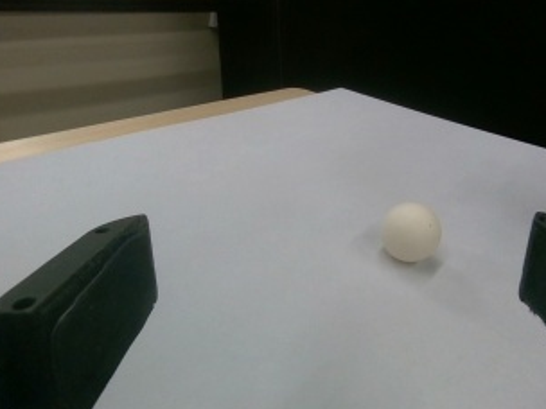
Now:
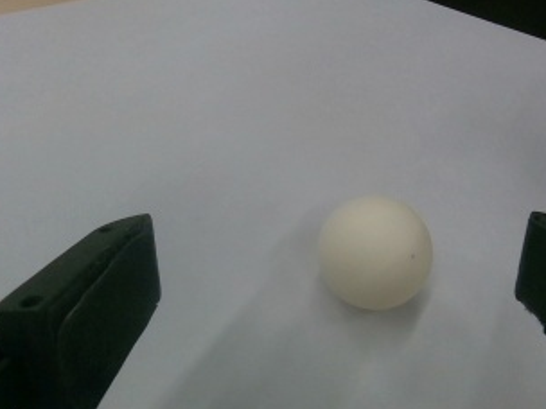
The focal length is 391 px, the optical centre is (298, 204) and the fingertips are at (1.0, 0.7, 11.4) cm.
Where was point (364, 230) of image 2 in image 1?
[404, 214]
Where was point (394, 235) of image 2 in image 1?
[419, 216]
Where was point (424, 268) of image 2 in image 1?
[437, 234]
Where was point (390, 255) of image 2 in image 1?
[417, 225]
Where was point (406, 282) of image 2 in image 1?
[427, 243]
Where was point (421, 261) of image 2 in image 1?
[435, 229]
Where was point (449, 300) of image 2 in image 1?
[456, 267]
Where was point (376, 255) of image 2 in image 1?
[410, 225]
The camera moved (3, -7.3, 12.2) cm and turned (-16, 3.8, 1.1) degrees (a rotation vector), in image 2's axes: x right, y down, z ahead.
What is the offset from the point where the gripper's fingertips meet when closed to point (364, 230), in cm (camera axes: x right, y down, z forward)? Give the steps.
In image 1: (404, 214)
Lens distortion: small
Without the rotation = (404, 214) rotated by (16, -3.8, -1.1) degrees = (379, 101)
Parallax in y = 101 - 230 = -129 px
Pixels from centre = 101 - 204 = -103 px
Depth = (focal length * move down - pixels from centre * move ahead) / parallax = (391 * (-7.3) - (-103) * 12.2) / (-129) = (-2854.3 - (-1256.6)) / (-129) = -1597.7 / (-129) = 12.4 cm
Right of the camera = (x - centre x) * depth / focal length = (364 - 298) * 12.4 / 391 = 2.1 cm
Down from the camera = (y - centre y) * depth / focal length = (230 - 204) * 12.4 / 391 = 0.8 cm
From the fingertips = (right, down, depth) - fingertips = (2.1, 0.8, 12.4) - (1.0, 0.7, 11.4) = (1.1, 0.1, 1.0) cm
Is that point where the fingertips would close? maybe
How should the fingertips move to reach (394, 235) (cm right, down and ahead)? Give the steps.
In image 1: (419, 216)
Lens distortion: small
Without the rotation = (419, 216) rotated by (16, -3.8, -1.1) degrees = (393, 103)
Parallax in y = 103 - 235 = -132 px
Pixels from centre = 103 - 204 = -101 px
Depth = (focal length * move down - pixels from centre * move ahead) / parallax = (391 * (-7.3) - (-101) * 12.2) / (-132) = (-2854.3 - (-1232.2)) / (-132) = -1622.1 / (-132) = 12.3 cm
Right of the camera = (x - centre x) * depth / focal length = (394 - 298) * 12.3 / 391 = 3.0 cm
Down from the camera = (y - centre y) * depth / focal length = (235 - 204) * 12.3 / 391 = 1.0 cm
From the fingertips = (right, down, depth) - fingertips = (3.0, 1.0, 12.3) - (1.0, 0.7, 11.4) = (2.0, 0.3, 0.9) cm
Is that point where the fingertips would close? maybe
